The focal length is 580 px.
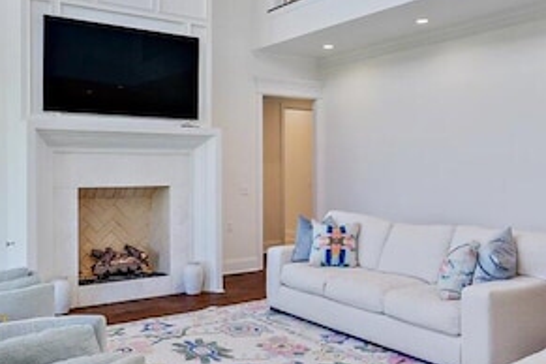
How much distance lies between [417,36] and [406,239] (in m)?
2.75

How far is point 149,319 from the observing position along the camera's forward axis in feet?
16.4

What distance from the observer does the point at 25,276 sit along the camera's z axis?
13.5 feet

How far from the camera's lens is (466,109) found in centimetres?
590

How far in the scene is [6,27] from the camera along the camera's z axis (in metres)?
5.79

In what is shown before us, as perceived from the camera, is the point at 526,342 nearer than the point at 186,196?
Yes

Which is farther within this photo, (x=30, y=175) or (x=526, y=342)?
(x=30, y=175)

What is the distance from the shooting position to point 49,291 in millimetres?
3712

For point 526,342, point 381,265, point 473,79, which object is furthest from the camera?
point 473,79

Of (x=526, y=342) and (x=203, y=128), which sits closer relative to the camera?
(x=526, y=342)

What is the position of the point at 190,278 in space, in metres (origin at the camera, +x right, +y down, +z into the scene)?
(-0.82, 0.98, 5.99)

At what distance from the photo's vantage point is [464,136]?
19.4ft

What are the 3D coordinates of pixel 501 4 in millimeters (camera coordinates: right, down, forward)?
(2058, -1589, 5074)

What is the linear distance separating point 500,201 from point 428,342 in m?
2.40

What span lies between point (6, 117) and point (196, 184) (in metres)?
1.95

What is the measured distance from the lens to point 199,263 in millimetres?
6122

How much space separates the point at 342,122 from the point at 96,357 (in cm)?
569

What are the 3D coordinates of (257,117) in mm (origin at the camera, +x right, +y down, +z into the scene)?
(-172, -816, 7334)

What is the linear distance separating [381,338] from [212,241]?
2.59 m

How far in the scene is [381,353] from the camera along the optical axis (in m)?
3.97

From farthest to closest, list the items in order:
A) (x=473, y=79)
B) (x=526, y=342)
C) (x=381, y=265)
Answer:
1. (x=473, y=79)
2. (x=381, y=265)
3. (x=526, y=342)

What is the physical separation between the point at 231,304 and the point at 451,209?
249 cm

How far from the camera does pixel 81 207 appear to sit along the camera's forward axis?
19.9 ft
